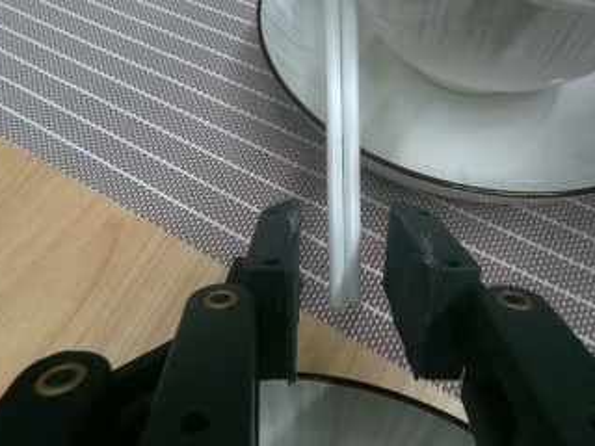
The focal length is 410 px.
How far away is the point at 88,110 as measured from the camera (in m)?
0.19

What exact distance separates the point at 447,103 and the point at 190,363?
5.90 inches

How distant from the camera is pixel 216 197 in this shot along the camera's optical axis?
161 millimetres

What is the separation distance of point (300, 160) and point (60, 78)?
0.13 m

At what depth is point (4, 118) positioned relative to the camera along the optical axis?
186 millimetres

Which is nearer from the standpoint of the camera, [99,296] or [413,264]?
[413,264]

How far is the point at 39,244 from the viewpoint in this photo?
0.512 ft

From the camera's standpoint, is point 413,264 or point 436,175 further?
point 436,175

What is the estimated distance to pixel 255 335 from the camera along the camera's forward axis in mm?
63

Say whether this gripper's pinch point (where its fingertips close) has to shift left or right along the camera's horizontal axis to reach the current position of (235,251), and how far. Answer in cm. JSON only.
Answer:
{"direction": "left", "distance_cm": 3.5}

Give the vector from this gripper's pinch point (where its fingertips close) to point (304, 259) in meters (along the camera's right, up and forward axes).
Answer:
(-0.010, -0.005, 0.034)

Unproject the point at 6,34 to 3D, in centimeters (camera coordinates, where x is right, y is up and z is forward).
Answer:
(-15.2, 9.9, 21.3)

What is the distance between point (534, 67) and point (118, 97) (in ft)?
0.56

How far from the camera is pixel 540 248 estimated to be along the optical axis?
14.4 cm

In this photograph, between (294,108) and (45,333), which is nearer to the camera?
(45,333)

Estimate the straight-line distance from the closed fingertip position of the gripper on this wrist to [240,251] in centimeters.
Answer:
4.9

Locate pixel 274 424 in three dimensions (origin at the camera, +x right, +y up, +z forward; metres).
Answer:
(-0.006, -0.049, 0.099)

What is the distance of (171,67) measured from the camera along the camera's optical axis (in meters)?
0.20

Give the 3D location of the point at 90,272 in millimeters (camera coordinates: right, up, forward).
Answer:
(-76, -18, 150)

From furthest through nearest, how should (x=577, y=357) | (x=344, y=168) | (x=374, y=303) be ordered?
1. (x=374, y=303)
2. (x=344, y=168)
3. (x=577, y=357)

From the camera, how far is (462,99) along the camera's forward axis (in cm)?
16.5

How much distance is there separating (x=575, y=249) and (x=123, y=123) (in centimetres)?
19.0

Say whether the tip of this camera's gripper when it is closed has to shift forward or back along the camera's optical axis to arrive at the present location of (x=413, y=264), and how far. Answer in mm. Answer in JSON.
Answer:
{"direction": "back", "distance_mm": 32}

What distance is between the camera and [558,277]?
0.14m

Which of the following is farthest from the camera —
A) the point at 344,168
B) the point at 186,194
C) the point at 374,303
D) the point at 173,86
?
the point at 173,86

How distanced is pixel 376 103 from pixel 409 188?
0.129ft

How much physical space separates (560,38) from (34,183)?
195mm
